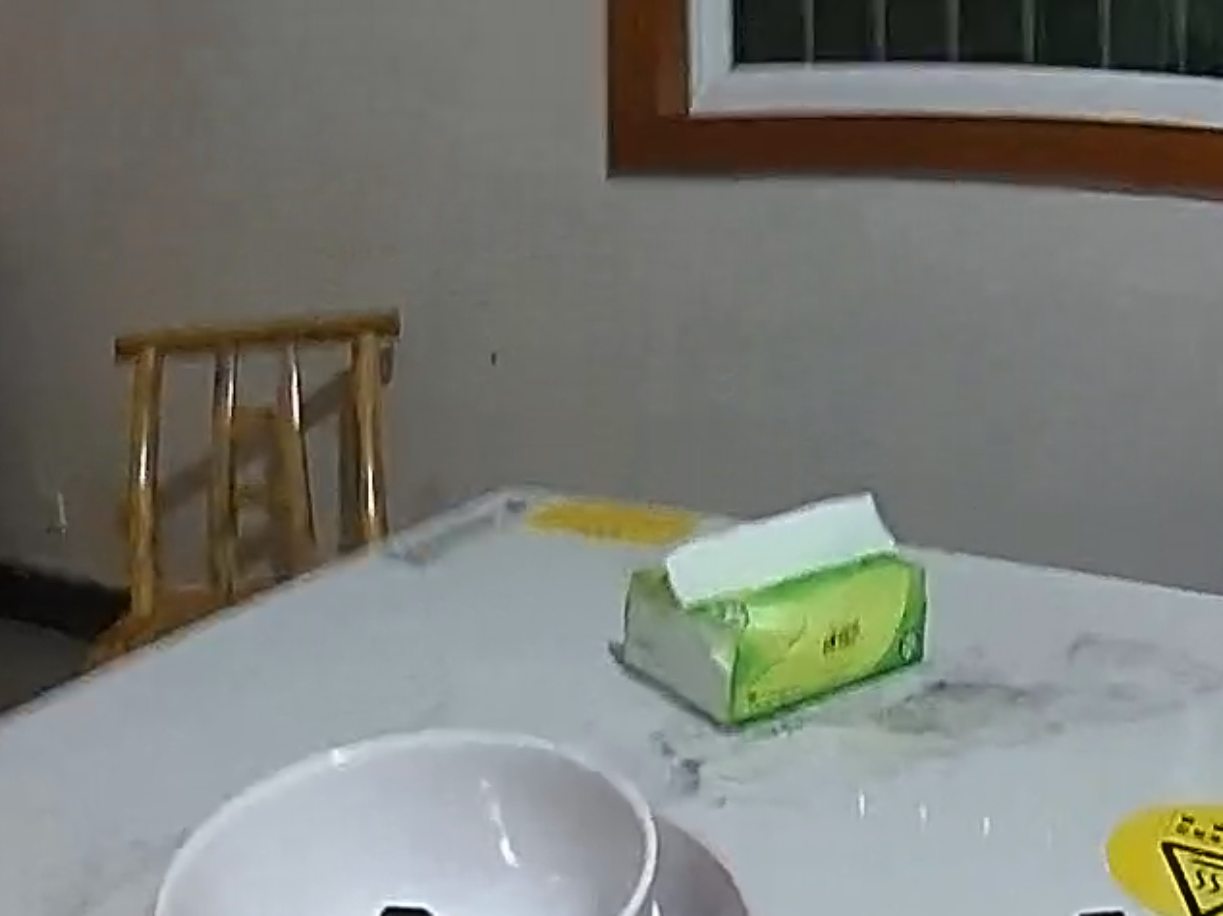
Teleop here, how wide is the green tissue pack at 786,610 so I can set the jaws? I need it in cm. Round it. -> Probably around 9 cm.
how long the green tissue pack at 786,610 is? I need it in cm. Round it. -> 16 cm.
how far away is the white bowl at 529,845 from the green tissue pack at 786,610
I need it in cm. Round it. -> Approximately 30 cm.
